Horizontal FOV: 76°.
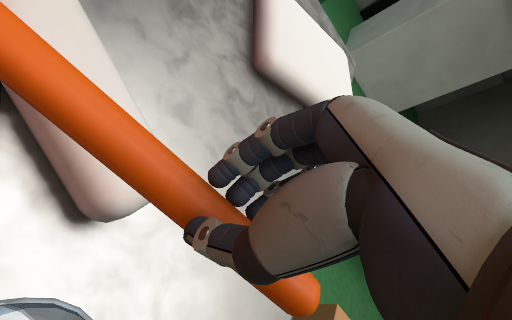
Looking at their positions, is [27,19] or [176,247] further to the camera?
[176,247]

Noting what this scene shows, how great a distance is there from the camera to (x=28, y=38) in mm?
133

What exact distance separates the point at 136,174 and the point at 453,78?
152.61 inches

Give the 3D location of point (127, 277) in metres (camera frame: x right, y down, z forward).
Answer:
(-0.146, 0.134, 0.376)

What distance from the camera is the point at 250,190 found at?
16.6cm

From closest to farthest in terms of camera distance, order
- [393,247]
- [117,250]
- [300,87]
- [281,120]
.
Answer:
[393,247], [281,120], [117,250], [300,87]

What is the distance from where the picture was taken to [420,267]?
0.059m

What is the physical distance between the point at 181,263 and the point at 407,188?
0.408m

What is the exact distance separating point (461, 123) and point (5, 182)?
542.7 centimetres

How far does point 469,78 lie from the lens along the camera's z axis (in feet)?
10.775

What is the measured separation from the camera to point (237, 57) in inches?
26.07

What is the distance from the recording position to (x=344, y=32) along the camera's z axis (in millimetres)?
3908

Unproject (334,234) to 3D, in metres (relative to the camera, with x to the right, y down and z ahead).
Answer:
(0.019, 0.018, 0.079)

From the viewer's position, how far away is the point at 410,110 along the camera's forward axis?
517.6 centimetres

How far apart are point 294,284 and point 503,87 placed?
19.097ft

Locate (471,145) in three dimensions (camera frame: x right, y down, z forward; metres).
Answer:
(2.793, -0.188, 4.291)

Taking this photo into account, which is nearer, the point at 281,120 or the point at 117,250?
the point at 281,120

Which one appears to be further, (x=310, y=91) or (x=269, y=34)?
(x=310, y=91)

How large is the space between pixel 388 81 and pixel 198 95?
3467mm

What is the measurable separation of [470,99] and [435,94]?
77.30 inches

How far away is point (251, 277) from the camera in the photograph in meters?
0.098

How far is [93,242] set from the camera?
360 mm

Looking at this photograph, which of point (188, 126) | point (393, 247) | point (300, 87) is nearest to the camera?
point (393, 247)
